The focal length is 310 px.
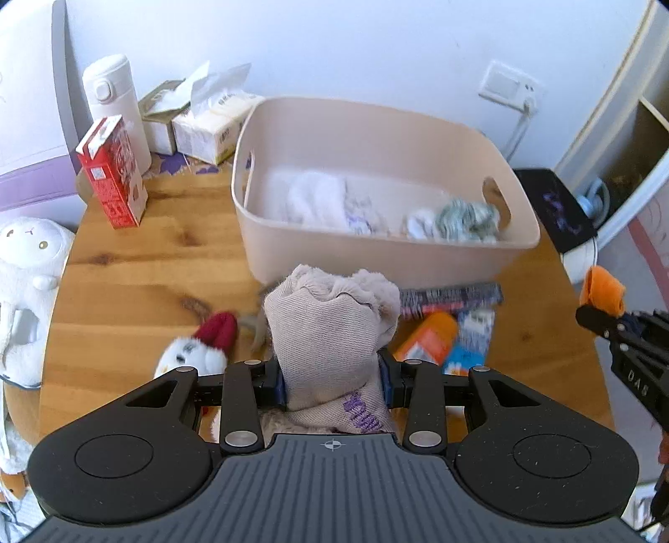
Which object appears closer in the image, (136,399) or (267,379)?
(136,399)

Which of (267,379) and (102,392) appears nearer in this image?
(267,379)

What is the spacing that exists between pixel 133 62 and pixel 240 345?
0.538 meters

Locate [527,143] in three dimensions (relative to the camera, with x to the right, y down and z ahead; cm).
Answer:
(49.2, -34.5, 63.7)

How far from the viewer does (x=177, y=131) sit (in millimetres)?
376

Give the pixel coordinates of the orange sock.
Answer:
[602, 290]

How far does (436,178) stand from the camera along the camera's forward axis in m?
0.432

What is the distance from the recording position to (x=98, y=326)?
26.0 centimetres

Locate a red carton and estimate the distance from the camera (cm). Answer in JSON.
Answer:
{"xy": [111, 180], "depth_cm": 25.9}

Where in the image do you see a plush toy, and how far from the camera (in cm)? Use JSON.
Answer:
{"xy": [197, 351], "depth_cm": 23.8}

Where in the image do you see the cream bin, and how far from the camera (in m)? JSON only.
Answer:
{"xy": [376, 259], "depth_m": 0.255}

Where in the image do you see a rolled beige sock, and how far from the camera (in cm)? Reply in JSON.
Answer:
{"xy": [330, 334], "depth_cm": 10.7}

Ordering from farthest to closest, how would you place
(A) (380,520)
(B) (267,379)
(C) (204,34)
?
(C) (204,34) > (B) (267,379) > (A) (380,520)

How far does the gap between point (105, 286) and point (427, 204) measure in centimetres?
44.1

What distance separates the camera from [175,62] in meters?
0.401

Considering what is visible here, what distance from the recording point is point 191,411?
76 millimetres

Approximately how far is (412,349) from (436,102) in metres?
0.533

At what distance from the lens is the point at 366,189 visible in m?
0.422

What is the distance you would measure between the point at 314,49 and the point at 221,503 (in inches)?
23.43

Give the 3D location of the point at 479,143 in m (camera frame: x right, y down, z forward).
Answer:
(0.199, -0.187, 0.373)

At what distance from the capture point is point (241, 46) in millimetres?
408

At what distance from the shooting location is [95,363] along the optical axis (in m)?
0.239
